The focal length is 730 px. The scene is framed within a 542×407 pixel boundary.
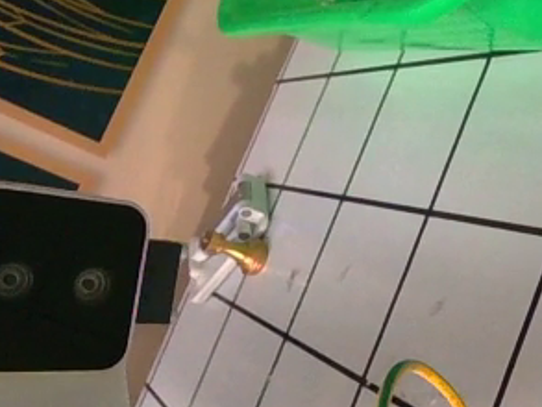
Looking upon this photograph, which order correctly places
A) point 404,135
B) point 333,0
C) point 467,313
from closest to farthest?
1. point 467,313
2. point 404,135
3. point 333,0

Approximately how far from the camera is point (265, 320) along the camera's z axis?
1.719ft

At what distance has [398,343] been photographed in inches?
15.13

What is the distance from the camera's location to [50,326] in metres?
0.173

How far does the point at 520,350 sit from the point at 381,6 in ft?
0.546

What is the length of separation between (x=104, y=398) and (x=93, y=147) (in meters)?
0.553

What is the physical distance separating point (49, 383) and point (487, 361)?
211mm

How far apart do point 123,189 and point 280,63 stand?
0.636 feet

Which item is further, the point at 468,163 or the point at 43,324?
the point at 468,163

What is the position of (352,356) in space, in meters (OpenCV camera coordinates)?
(0.047, 0.087, 0.415)

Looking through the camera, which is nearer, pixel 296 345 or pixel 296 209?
pixel 296 345

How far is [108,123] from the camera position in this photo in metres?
0.715

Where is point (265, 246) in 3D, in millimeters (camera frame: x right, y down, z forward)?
(-3, 33, 565)

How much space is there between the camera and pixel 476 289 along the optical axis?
34.7 centimetres

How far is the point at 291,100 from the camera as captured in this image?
645 millimetres

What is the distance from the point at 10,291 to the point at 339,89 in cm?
43.0

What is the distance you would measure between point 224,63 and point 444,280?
443 millimetres

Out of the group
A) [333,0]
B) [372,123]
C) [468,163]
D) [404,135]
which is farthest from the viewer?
[333,0]

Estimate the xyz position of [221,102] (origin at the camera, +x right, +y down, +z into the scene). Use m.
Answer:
(-0.049, -0.102, 0.753)

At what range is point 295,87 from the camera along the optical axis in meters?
0.648

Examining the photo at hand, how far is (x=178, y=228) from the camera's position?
2.466 feet

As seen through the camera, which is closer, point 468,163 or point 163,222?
point 468,163

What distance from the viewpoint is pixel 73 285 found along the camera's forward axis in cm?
17.5
